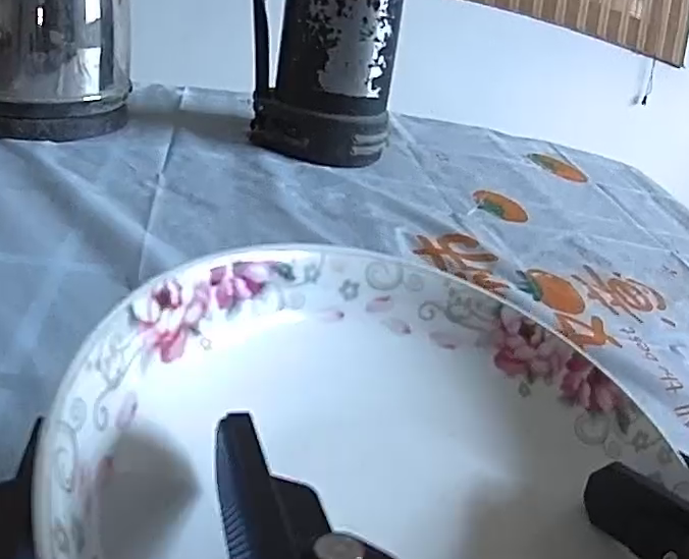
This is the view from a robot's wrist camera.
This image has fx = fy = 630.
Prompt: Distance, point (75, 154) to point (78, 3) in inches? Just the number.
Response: 5.4

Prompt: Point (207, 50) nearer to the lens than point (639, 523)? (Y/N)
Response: N

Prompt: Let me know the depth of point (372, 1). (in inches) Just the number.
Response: 19.4

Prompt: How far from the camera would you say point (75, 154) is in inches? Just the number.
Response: 18.4

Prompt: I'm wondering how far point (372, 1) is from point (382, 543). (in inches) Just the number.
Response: 17.9

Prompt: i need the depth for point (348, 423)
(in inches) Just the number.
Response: 6.5

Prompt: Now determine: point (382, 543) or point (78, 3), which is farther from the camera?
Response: point (78, 3)

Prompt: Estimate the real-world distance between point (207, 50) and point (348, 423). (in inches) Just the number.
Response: 68.2

